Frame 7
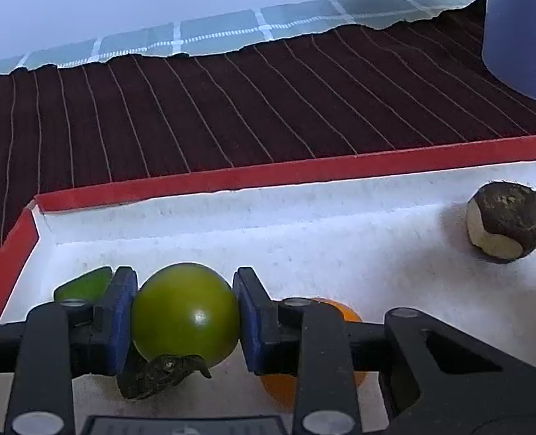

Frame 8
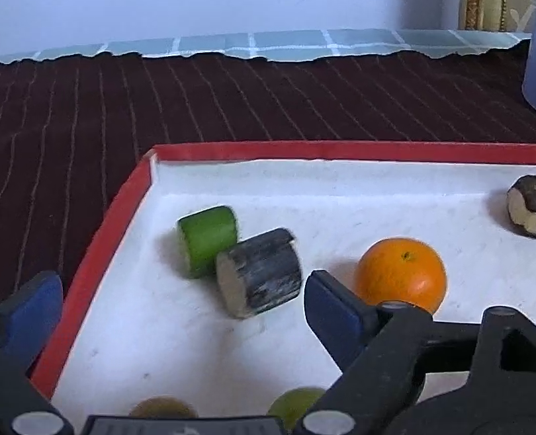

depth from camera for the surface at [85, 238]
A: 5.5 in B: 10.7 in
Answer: B: 10.7 in
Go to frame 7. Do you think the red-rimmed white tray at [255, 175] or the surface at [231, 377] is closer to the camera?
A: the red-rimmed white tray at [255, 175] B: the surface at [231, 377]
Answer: B: the surface at [231, 377]
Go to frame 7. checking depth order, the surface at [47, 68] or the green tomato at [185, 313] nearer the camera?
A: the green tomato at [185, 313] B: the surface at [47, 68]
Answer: A: the green tomato at [185, 313]
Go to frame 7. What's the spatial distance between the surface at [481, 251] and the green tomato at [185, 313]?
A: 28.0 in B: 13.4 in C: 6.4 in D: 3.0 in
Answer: C: 6.4 in
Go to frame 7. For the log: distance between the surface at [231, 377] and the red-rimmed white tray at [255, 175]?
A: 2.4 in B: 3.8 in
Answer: B: 3.8 in
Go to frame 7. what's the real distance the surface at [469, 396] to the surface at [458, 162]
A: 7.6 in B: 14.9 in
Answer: A: 7.6 in
